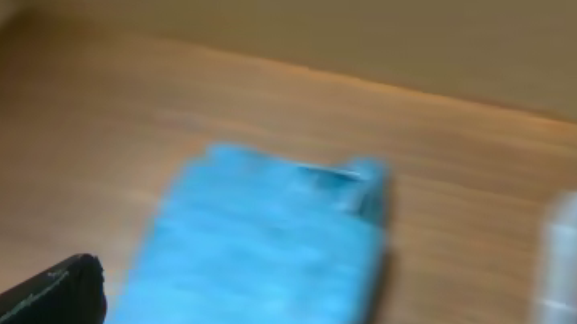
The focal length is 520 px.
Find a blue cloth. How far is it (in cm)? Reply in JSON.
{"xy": [243, 302], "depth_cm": 36.1}
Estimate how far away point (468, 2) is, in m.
0.43
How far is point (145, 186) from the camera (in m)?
0.49
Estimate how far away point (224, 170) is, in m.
0.43
